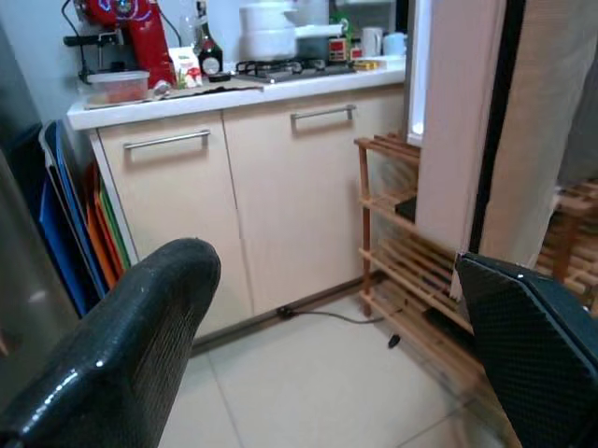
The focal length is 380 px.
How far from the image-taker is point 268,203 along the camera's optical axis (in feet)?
3.38

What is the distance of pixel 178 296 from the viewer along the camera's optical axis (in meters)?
0.08

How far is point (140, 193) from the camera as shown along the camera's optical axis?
87.9cm

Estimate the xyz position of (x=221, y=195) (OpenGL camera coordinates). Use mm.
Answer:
(-205, 71, -966)

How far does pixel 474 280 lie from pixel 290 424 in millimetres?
953

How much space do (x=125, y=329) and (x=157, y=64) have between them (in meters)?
1.15

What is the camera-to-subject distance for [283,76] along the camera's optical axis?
3.263 ft

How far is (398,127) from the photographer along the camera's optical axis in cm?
112.4

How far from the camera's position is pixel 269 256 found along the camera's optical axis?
1095mm

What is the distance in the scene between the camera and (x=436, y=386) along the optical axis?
97.5cm

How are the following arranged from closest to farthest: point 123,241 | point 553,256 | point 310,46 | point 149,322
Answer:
point 149,322 → point 553,256 → point 123,241 → point 310,46

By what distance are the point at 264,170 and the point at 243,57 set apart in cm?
47.4

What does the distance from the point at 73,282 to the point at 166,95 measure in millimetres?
459

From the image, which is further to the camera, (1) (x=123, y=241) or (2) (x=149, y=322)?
(1) (x=123, y=241)

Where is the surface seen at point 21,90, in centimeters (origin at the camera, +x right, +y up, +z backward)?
(-69.2, 32.9, -93.1)

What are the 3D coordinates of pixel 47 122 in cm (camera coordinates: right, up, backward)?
(-71.9, 28.5, -106.5)

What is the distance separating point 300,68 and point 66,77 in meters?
0.66

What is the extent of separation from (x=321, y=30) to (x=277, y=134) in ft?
1.44

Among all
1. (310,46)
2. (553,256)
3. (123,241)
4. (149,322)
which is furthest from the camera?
(310,46)

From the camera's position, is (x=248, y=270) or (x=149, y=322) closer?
(x=149, y=322)

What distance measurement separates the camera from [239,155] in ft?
3.11

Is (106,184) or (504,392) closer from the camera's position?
(504,392)

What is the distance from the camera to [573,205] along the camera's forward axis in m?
0.59
